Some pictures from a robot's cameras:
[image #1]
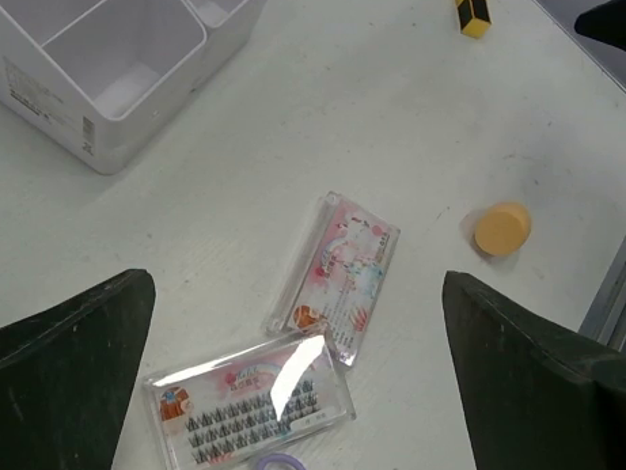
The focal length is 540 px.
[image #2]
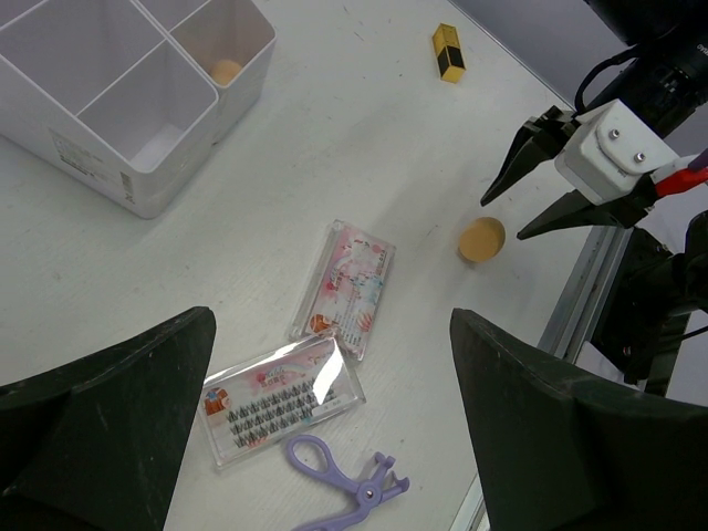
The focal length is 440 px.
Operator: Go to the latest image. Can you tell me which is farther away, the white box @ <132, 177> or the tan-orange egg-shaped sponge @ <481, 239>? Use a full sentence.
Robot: Of the white box @ <132, 177> and the tan-orange egg-shaped sponge @ <481, 239>, the more remote from the camera is the tan-orange egg-shaped sponge.
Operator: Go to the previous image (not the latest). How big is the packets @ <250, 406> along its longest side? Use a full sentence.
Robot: Tip to tip, the packets @ <250, 406> measures about 12.0cm.
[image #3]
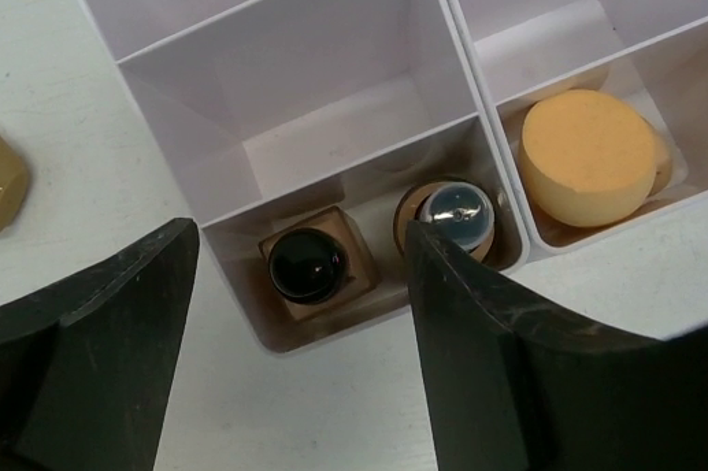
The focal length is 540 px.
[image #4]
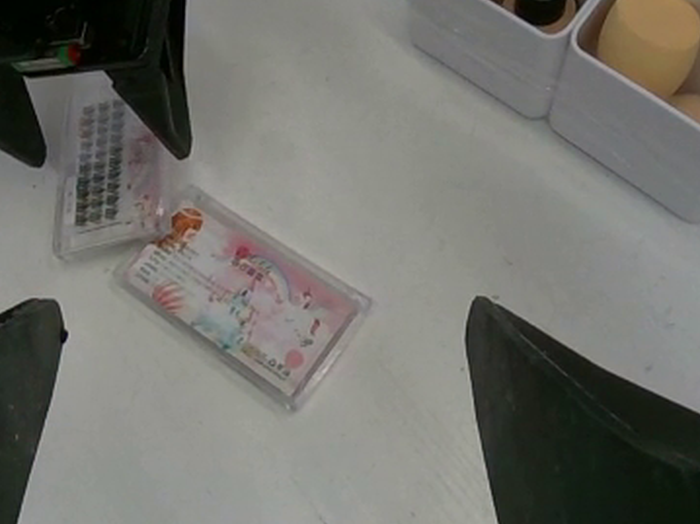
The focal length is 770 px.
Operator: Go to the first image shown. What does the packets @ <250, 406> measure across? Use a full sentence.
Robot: The packets @ <250, 406> has a width of 6.1cm.
